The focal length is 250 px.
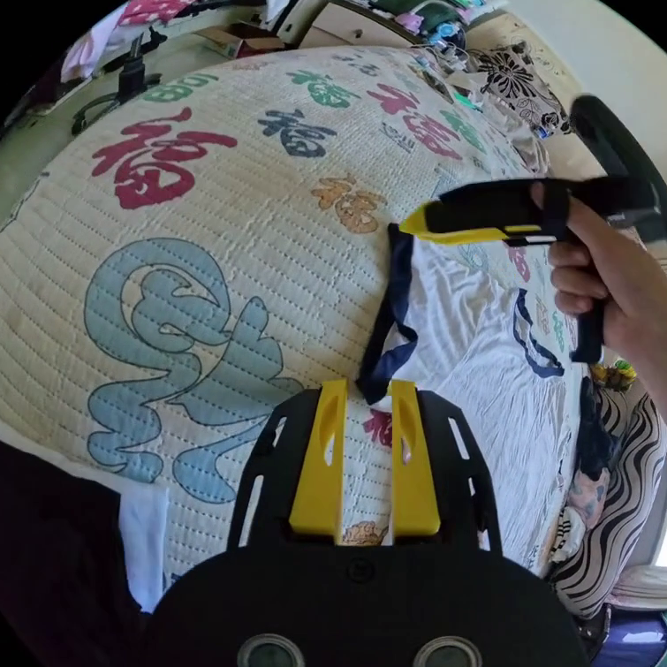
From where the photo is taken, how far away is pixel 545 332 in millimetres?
368

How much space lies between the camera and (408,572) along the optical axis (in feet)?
0.115

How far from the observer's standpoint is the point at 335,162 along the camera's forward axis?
0.206m

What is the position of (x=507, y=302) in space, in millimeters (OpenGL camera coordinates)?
(222, 49, -271)

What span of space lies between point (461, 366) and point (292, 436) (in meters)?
0.196

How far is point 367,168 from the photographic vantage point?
8.65 inches

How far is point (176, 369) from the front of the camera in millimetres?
125

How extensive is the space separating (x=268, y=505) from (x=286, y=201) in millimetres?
188

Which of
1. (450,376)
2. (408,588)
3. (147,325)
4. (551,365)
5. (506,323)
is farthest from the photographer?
(551,365)

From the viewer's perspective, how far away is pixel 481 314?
0.242 meters

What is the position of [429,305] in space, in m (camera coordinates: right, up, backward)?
(0.087, 0.028, -0.216)

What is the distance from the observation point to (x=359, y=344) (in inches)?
7.04

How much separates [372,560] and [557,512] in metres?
0.796

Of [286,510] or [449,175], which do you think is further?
[449,175]

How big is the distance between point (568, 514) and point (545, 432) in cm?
49.3

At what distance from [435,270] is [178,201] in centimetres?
22.4

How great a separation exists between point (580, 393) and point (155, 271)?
0.987 metres

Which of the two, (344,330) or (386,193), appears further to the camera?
(386,193)

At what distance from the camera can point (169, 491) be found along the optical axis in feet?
0.350

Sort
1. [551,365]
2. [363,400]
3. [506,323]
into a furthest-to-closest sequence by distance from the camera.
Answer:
1. [551,365]
2. [506,323]
3. [363,400]

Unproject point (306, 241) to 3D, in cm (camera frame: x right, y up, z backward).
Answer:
(-2.0, 6.5, -17.3)

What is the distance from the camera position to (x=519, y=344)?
29.0cm
